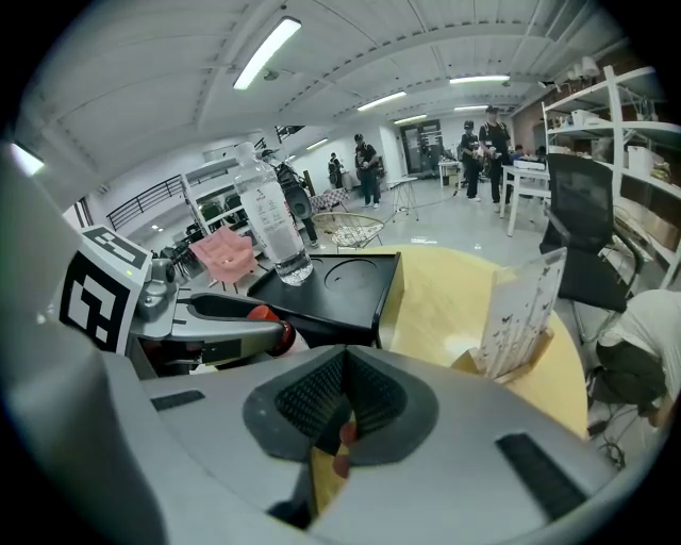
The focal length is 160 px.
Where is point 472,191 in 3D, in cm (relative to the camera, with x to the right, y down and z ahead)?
(287.2, -171.9, 282.8)

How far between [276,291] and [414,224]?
8.460 ft

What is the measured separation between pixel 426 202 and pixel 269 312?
3781mm

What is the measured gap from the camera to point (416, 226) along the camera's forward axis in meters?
2.32

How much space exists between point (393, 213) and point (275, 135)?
10.851 ft

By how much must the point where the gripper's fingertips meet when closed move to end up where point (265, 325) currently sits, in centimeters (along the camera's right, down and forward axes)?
(-6.7, 0.1, 2.9)

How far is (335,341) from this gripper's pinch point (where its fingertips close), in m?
0.09

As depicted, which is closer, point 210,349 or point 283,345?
point 210,349

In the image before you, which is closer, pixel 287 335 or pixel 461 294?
pixel 287 335

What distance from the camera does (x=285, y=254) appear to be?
237mm

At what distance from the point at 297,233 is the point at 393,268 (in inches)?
6.10

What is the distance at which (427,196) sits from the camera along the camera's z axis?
11.558ft

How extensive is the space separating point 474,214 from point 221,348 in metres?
3.18

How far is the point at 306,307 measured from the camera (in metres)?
0.21

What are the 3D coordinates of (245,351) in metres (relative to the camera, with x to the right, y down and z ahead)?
(-0.088, 0.074, 0.119)

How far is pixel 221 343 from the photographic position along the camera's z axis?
0.342 ft

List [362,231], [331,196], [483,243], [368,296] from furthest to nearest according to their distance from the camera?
[331,196]
[483,243]
[362,231]
[368,296]

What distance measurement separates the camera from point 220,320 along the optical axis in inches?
4.57

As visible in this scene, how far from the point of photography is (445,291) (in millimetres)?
256

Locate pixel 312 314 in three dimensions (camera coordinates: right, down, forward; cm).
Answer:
(-4.1, 5.9, 19.4)

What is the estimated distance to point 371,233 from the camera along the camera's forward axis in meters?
1.18

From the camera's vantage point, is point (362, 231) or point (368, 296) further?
point (362, 231)

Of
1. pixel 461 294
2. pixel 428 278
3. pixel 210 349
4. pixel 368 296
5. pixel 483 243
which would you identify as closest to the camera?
pixel 210 349

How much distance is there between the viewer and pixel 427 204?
301.0 cm

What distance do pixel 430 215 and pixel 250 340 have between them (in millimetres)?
3027

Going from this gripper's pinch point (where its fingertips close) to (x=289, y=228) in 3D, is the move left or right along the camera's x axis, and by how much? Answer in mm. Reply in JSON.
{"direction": "left", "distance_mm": 75}

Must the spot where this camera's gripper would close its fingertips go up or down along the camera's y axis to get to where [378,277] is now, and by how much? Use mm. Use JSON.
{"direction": "up", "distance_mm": 40}
